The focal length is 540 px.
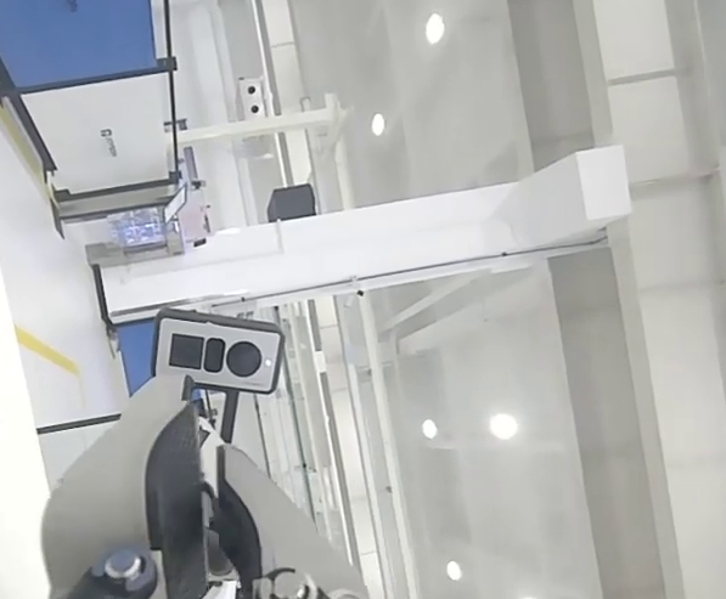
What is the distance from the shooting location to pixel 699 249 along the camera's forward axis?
3.29 metres

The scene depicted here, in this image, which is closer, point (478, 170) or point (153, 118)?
point (153, 118)

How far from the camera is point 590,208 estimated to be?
318.1cm

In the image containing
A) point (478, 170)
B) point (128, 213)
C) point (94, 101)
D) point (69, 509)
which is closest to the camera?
point (69, 509)

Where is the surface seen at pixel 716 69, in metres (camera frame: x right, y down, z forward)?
(1.512, -0.973, 3.416)

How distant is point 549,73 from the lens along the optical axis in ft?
12.53

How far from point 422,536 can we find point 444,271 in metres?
2.38

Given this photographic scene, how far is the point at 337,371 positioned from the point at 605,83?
2486 millimetres

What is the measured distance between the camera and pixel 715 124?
3409mm

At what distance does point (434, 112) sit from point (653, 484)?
8.832ft

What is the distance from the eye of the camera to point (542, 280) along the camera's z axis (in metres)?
3.70

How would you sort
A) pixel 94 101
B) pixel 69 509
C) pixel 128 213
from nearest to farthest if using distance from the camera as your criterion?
1. pixel 69 509
2. pixel 94 101
3. pixel 128 213

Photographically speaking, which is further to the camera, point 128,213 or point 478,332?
point 478,332

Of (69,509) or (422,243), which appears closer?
(69,509)

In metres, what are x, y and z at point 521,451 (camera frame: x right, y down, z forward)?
(0.965, 1.031, 3.822)

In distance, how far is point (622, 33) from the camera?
3.48 m

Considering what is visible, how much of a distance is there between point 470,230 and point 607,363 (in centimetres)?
104.4

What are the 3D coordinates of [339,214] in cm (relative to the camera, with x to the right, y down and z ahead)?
(-18.0, -45.2, 338.7)

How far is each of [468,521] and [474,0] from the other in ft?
11.15

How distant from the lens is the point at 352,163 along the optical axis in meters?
4.85

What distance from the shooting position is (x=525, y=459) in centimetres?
379.5

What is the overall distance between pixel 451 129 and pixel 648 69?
43.18 inches

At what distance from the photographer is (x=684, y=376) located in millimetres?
3149
